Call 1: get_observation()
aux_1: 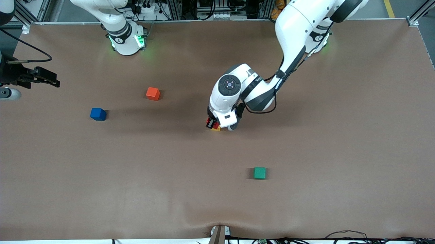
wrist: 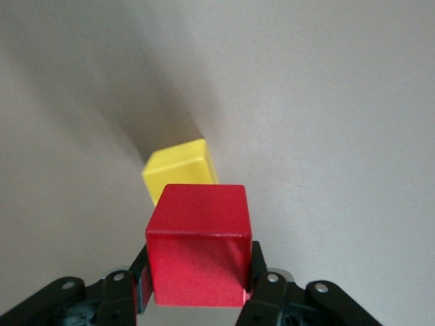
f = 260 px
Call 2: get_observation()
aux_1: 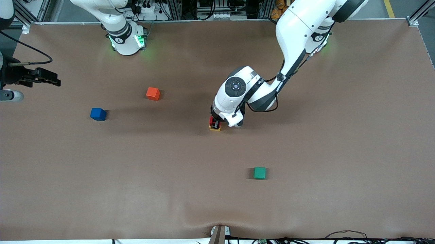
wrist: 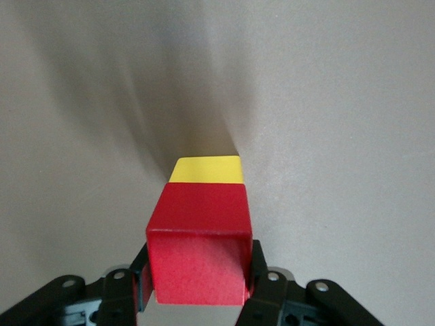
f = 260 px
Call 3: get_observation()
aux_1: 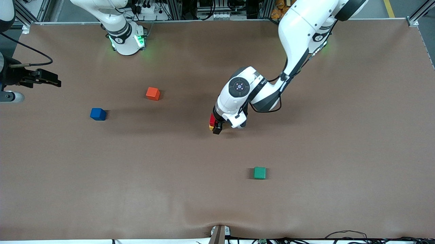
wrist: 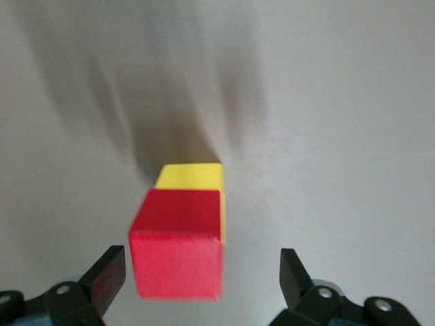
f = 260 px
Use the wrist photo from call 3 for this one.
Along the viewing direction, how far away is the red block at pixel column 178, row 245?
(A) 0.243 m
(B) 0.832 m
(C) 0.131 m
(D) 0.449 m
C
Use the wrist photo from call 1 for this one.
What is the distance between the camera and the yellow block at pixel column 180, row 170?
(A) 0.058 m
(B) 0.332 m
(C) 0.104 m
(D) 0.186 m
D
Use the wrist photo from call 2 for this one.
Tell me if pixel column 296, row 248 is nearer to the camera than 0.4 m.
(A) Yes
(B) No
A
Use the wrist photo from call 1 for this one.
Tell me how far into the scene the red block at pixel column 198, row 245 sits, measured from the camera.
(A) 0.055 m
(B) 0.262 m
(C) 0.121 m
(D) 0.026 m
C
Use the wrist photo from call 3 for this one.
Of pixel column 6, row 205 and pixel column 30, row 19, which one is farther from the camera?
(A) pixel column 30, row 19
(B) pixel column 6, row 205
B
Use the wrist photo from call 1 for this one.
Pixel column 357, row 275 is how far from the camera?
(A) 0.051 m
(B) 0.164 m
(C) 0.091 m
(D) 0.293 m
D
